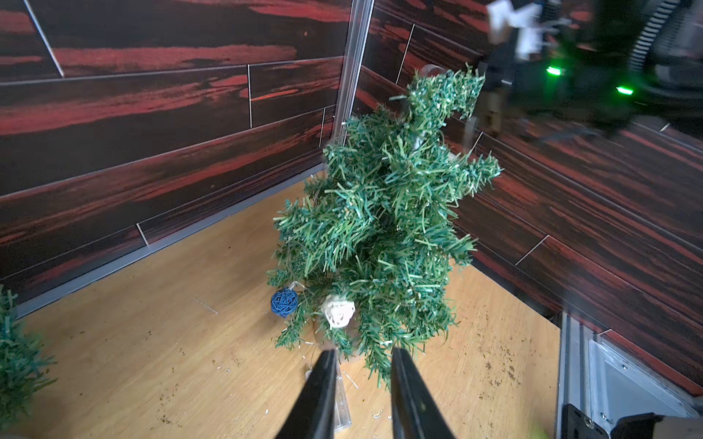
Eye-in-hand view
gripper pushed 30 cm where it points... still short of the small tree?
nope

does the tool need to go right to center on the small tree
yep

